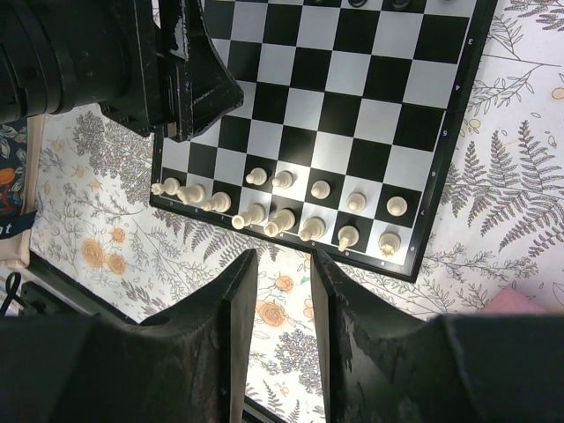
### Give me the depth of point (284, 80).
Roughly 0.297 m.

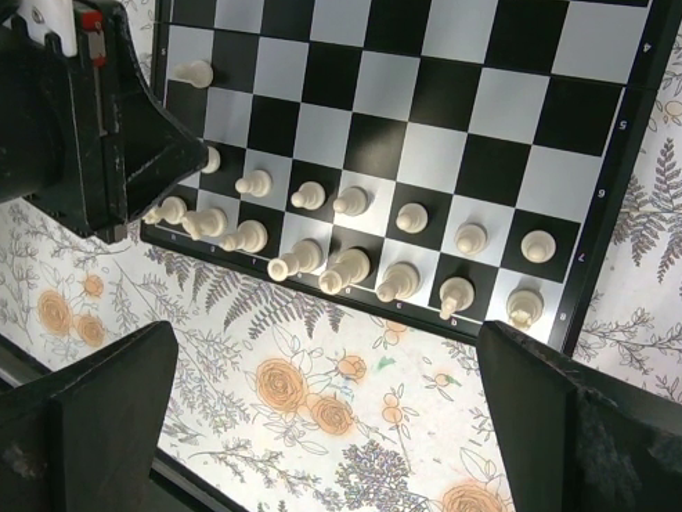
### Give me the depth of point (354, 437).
Roughly 0.357 m.

